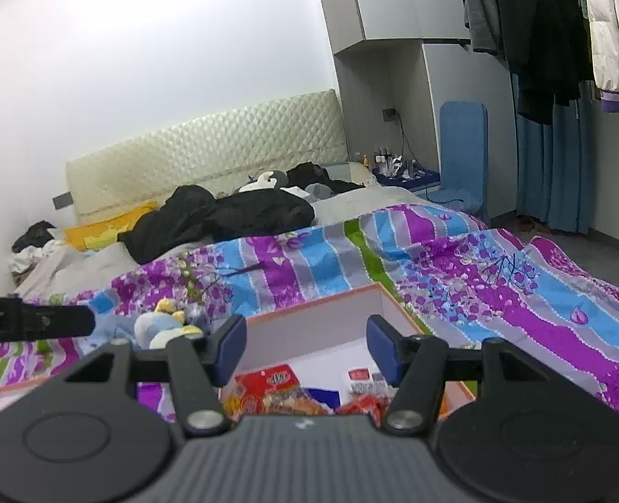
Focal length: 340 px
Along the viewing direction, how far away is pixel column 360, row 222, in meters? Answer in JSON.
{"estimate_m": 0.95}

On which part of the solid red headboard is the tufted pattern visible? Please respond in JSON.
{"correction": "The headboard is not red; it is cream-coloured, and the quilted pattern covers its front."}

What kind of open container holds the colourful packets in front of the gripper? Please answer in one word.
Box

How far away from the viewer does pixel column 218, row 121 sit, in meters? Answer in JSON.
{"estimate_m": 1.90}

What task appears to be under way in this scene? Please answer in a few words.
Handling packets in a box

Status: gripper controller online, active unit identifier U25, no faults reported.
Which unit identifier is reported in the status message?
The reported unit identifier is U25.

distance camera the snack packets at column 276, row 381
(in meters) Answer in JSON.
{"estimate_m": 0.51}

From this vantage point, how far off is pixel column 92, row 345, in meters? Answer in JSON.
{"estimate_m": 0.66}

